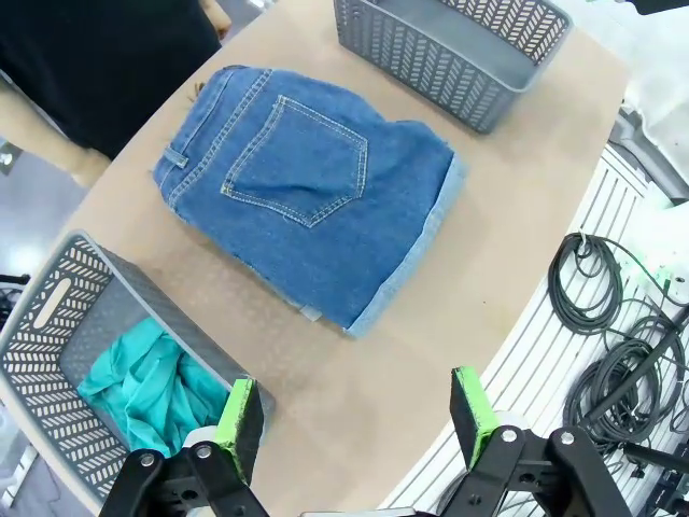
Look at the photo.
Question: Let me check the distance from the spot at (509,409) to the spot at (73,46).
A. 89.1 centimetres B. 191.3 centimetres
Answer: A.

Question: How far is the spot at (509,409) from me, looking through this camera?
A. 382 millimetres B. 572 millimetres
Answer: B.

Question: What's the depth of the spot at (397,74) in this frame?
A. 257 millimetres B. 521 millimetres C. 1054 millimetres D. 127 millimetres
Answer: B.

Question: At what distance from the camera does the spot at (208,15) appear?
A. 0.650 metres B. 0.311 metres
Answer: A.

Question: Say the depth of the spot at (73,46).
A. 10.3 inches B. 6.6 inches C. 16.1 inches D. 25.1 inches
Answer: C.

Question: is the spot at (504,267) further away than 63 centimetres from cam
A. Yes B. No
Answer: B.

